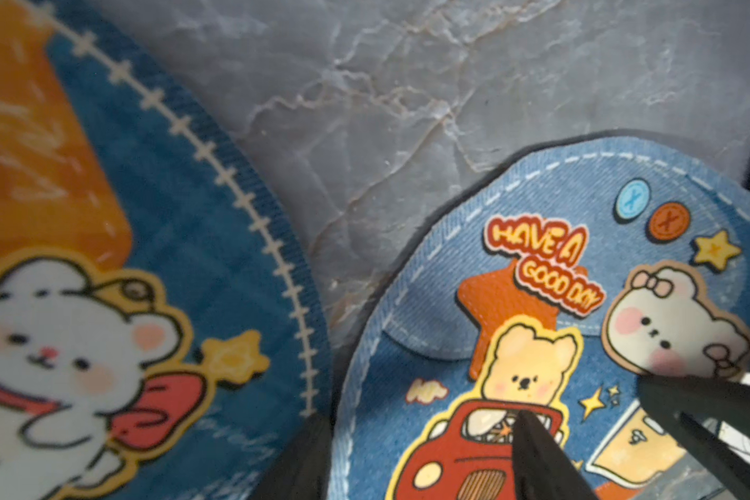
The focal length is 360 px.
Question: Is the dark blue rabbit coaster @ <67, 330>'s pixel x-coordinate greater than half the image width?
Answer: No.

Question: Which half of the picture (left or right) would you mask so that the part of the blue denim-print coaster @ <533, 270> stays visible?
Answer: Left.

